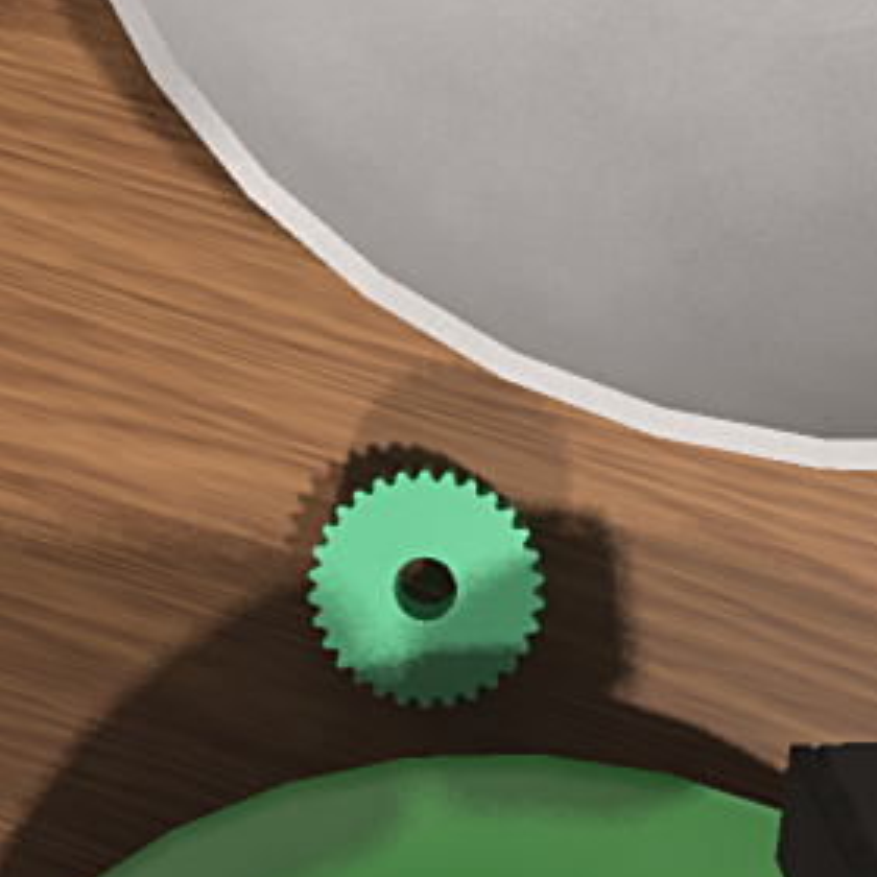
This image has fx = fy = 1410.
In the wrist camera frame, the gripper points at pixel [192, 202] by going up.
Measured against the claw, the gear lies right.
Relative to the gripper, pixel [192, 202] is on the left.
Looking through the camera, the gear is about 19.2 centimetres away.
